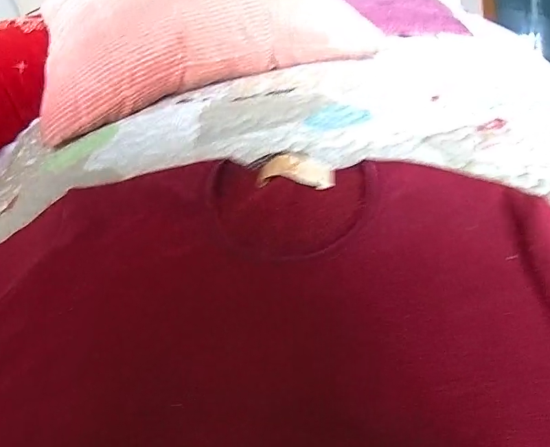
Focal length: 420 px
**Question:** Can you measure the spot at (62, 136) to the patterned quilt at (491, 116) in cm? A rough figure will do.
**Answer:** Approx. 42 centimeters

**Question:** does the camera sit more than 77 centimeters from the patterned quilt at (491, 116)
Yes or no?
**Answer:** No

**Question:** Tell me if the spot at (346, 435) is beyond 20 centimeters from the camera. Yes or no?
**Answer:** No

